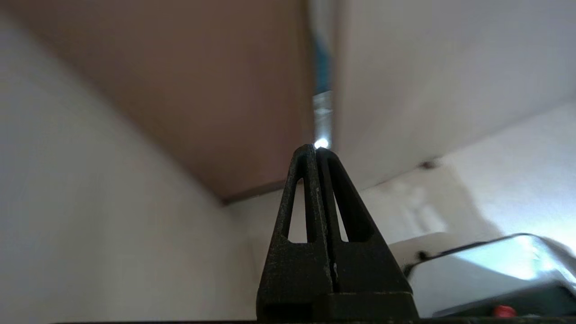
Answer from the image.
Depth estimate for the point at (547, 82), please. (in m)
0.629 m
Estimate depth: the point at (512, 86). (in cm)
58.4 cm
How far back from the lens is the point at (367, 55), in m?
0.383 m
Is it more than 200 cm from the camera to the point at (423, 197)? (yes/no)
no
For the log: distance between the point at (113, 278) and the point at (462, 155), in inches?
36.0 in
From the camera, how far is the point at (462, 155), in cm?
86.6 cm
